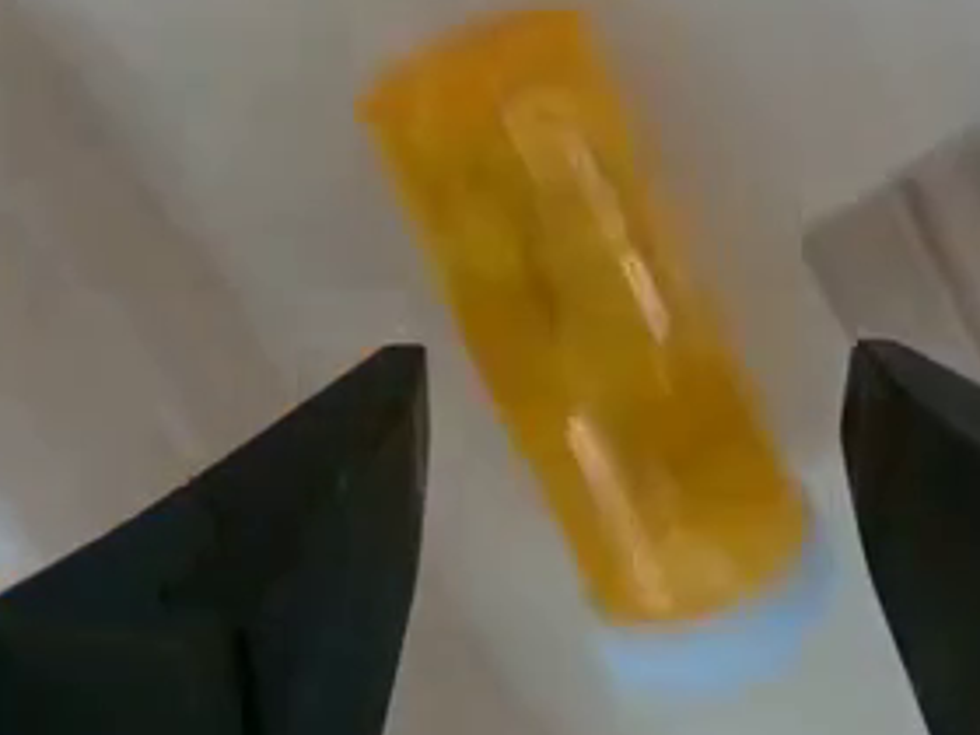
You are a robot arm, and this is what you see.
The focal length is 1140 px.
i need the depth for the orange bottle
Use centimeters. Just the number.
10.6
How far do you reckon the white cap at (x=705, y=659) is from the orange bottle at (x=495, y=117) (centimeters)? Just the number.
7.6
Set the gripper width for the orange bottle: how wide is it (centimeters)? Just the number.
2.4
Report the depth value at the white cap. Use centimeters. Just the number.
14.0
